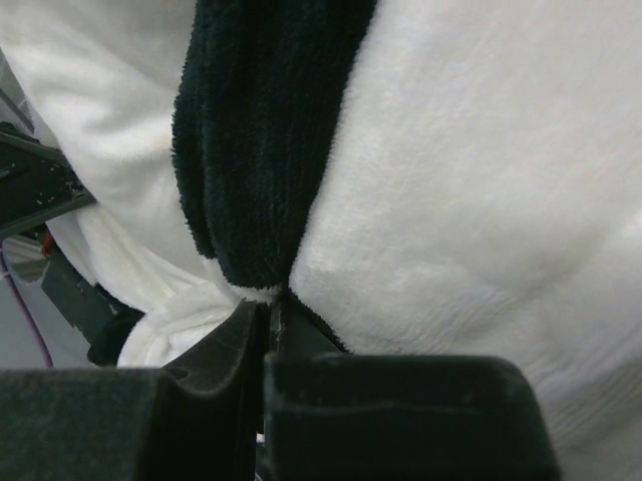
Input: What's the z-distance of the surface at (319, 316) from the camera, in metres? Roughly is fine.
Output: 0.12 m.
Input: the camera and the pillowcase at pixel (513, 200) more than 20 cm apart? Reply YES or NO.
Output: NO.
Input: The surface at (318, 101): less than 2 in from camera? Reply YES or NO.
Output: NO.
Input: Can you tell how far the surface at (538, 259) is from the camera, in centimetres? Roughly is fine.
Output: 10 cm.
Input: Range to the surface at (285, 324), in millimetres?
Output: 101 mm.
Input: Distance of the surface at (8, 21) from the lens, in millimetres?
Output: 150 mm.
